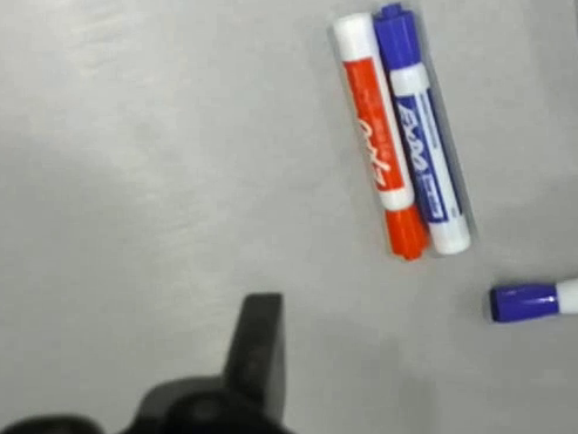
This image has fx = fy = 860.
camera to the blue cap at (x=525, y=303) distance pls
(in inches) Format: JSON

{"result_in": 16.4}

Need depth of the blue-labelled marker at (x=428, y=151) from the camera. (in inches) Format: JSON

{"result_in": 15.5}

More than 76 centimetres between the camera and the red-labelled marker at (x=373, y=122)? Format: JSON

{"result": false}

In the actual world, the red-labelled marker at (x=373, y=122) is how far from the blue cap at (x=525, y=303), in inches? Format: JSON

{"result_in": 4.7}

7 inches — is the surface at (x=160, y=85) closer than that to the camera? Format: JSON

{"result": false}

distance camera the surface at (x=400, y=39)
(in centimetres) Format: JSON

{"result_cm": 37.9}

